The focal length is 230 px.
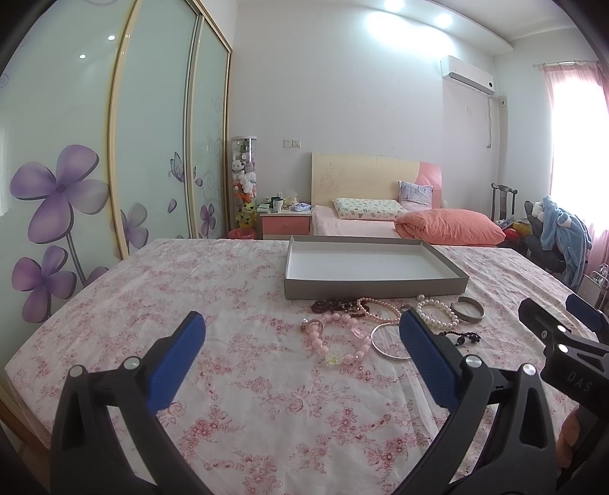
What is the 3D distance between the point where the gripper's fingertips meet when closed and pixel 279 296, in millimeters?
235

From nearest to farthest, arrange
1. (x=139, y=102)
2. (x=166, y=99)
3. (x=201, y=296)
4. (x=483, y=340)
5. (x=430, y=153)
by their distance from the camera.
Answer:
(x=483, y=340) → (x=201, y=296) → (x=139, y=102) → (x=166, y=99) → (x=430, y=153)

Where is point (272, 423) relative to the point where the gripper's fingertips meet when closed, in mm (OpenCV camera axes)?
(-27, 117, 29)

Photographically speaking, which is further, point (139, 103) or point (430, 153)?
point (430, 153)

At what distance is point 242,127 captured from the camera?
2124 millimetres

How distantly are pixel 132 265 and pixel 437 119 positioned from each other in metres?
2.99

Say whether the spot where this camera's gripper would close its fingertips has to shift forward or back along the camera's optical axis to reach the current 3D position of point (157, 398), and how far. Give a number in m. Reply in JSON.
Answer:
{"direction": "back", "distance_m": 0.075}

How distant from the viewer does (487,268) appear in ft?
1.47

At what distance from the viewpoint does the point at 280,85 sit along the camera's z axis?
1.98 metres

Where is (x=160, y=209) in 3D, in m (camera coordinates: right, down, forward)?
(-0.832, -0.224, 1.163)

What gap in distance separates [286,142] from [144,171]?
1553 millimetres

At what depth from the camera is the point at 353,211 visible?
193.6 cm

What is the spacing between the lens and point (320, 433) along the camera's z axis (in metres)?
0.15

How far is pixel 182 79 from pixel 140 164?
29.57 inches

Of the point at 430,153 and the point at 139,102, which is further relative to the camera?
the point at 430,153

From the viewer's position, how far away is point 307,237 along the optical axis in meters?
0.53

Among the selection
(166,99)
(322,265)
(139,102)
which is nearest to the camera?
(322,265)

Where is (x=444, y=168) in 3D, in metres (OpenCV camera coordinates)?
(1.664, -0.953, 2.293)

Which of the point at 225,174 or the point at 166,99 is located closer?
the point at 166,99

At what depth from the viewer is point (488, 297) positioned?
12.85 inches

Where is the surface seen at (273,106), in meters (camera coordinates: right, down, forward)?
(-0.310, -1.447, 2.063)

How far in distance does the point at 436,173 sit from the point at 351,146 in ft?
3.34

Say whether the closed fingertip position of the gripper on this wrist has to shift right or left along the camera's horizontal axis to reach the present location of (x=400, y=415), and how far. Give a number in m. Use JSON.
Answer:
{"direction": "right", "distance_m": 0.089}

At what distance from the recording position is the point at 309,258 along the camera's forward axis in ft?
1.60

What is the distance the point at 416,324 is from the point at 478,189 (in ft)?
10.85

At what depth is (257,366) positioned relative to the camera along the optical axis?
22.4 cm

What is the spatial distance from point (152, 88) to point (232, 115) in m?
1.33
